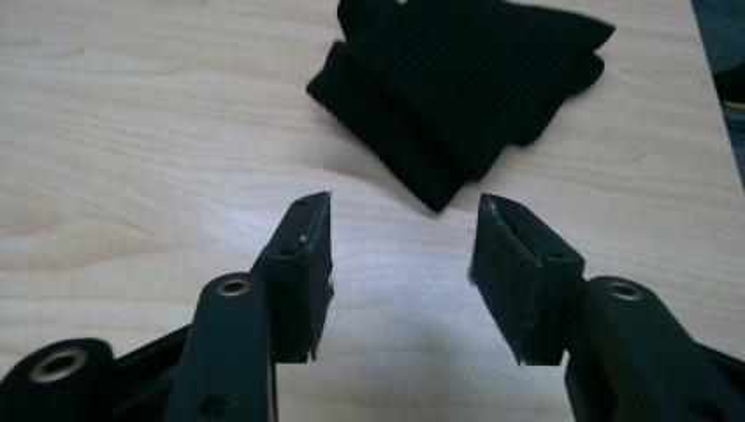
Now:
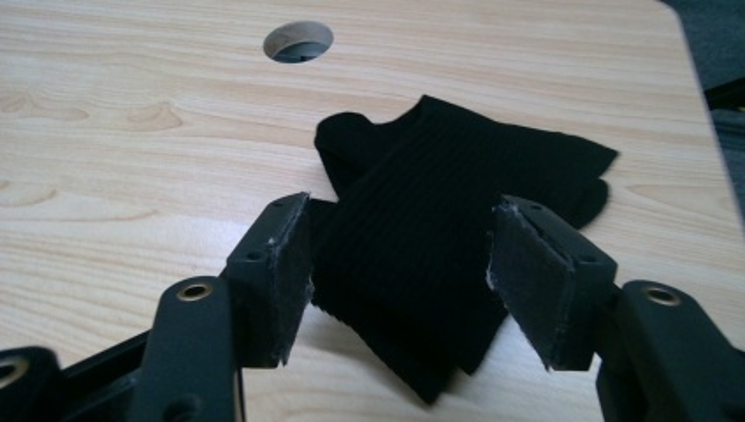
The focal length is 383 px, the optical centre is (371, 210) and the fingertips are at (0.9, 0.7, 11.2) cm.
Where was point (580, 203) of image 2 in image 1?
[575, 68]
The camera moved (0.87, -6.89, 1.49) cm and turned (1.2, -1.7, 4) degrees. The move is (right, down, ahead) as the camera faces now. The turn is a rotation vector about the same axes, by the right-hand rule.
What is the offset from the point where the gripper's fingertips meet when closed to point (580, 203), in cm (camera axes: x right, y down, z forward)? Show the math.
Match in image 1: (575, 68)
Lens distortion: small
Corrected for the turn = (575, 68) rotated by (-1.2, 1.7, -4) degrees = (578, 61)
Parallax in y = 61 - 203 = -142 px
Pixels from centre = 61 - 210 = -149 px
Depth = (focal length * move down - pixels from centre * move ahead) / parallax = (383 * (-6.89) - (-149) * 1.49) / (-142) = (-2638.87 - (-222.01)) / (-142) = -2416.86 / (-142) = 17.0 cm
Right of the camera = (x - centre x) * depth / focal length = (580 - 371) * 17.0 / 383 = 9.3 cm
Down from the camera = (y - centre y) * depth / focal length = (203 - 210) * 17.0 / 383 = -0.3 cm
From the fingertips = (right, down, depth) - fingertips = (9.3, -0.3, 17.0) - (0.9, 0.7, 11.2) = (8.4, -1.0, 5.8) cm
Would closing now pinch that exact spot? no
